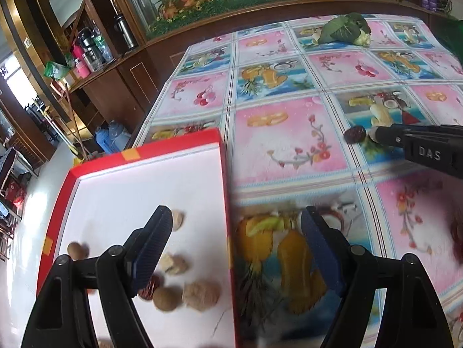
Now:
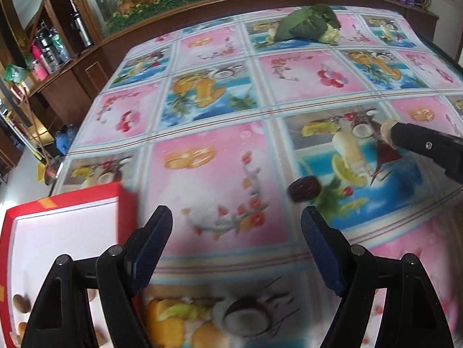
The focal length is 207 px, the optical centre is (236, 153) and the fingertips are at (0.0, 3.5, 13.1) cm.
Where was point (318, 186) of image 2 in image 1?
[364, 133]
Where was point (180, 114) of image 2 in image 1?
[253, 93]
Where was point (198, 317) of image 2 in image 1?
[284, 226]
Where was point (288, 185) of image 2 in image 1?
[344, 133]
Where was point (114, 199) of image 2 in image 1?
[215, 144]
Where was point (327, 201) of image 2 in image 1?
[370, 144]
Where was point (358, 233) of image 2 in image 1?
[394, 164]
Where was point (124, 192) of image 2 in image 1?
[221, 140]
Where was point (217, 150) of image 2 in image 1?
[289, 114]
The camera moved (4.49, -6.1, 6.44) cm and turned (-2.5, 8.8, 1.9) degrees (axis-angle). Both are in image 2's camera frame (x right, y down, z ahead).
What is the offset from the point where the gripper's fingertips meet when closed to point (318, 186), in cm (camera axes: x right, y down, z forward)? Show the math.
In image 1: (364, 133)
Lens distortion: too large to triangulate
Depth ≈ 14.7 cm
Right of the camera ≈ 6.2 cm
Down from the camera ≈ 2.5 cm
Offset = (right, down, depth) - fingertips = (6.2, 2.5, 14.7) - (0.0, 3.5, 13.1) = (6.2, -1.0, 1.6) cm
Between the fingers? no
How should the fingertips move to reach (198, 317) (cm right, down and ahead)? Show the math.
In image 1: (284, 226)
Lens distortion: too large to triangulate
Depth ≈ 11.1 cm
Right of the camera ≈ -2.8 cm
Down from the camera ≈ 11.7 cm
Offset = (right, down, depth) - fingertips = (-2.8, 11.7, 11.1) - (0.0, 3.5, 13.1) = (-2.8, 8.2, -2.0) cm
Between the fingers? no
